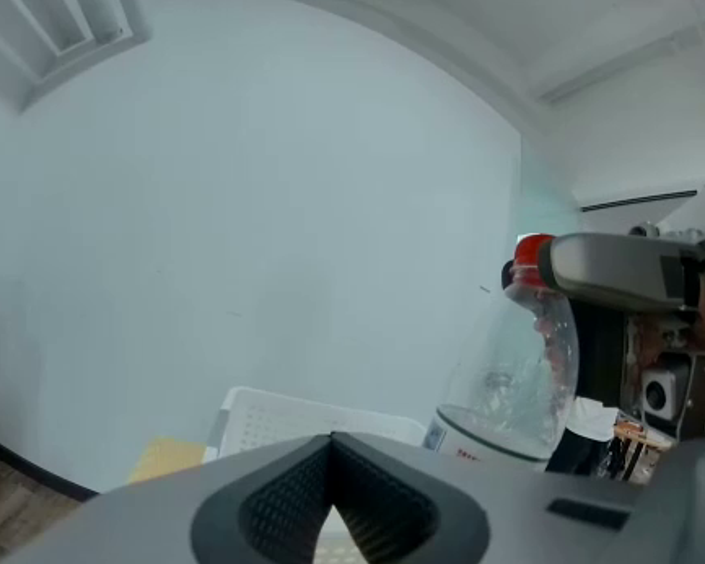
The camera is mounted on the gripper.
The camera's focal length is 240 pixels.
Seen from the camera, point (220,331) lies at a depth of 703 mm.
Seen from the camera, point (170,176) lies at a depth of 651 mm.
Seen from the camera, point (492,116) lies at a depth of 1212 mm.
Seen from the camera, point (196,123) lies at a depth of 680 mm.
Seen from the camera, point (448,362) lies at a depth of 1045 mm.
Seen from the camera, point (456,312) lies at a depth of 1059 mm.
